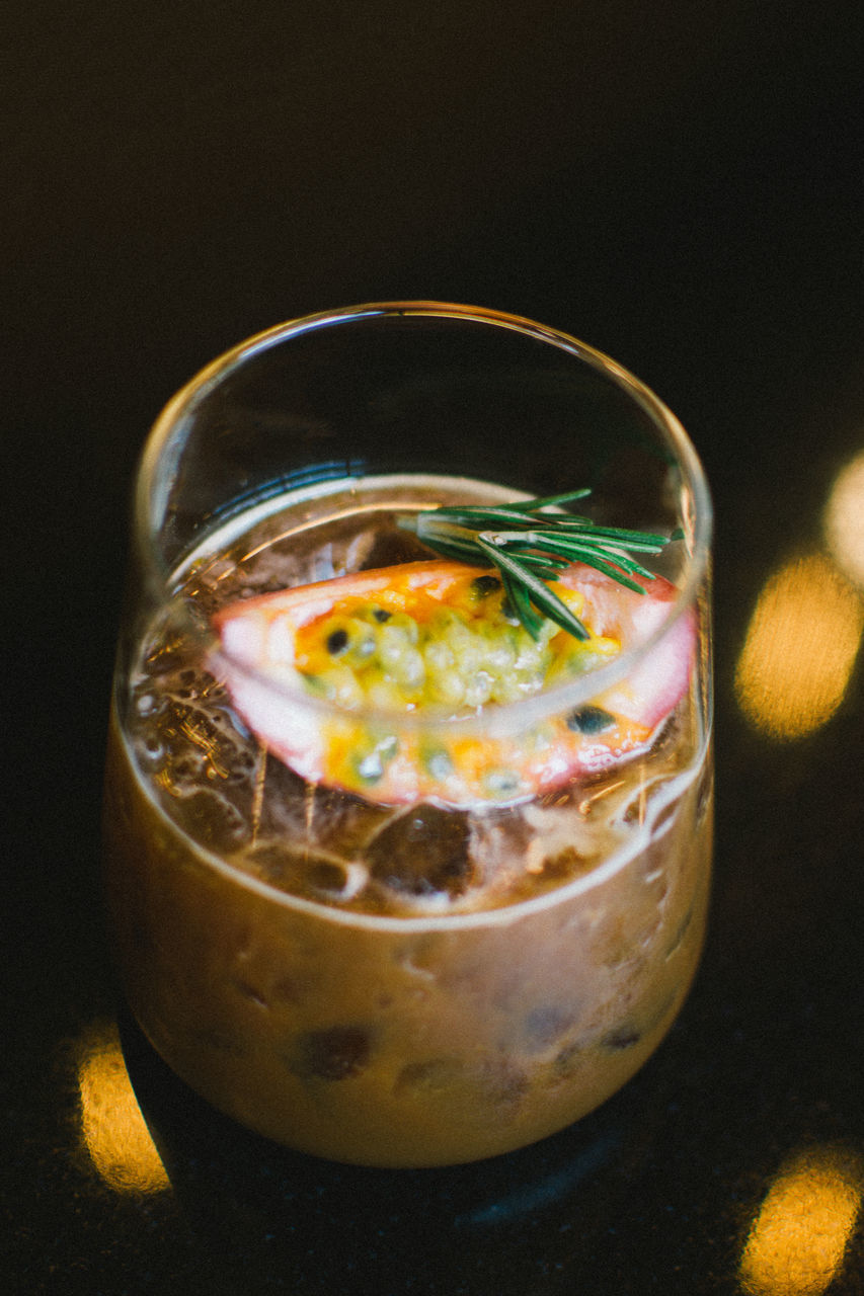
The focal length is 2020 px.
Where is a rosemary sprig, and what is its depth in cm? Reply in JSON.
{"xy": [537, 550], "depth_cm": 28.8}
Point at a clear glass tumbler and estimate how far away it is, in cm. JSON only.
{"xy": [371, 801], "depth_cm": 25.8}
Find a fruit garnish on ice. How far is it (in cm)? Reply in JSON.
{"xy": [456, 667], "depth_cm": 26.0}
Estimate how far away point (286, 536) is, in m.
0.325
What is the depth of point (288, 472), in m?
0.330
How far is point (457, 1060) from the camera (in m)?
0.272
